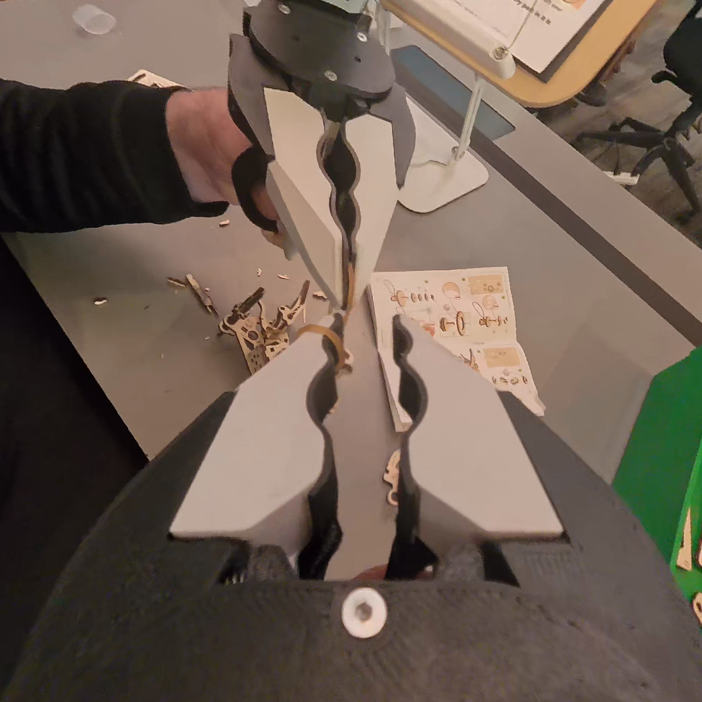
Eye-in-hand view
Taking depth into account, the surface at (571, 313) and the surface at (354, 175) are 39.0cm apart.
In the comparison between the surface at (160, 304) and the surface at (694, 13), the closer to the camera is the surface at (160, 304).
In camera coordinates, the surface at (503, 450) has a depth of 7.7cm.
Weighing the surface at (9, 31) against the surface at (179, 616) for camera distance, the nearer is the surface at (179, 616).
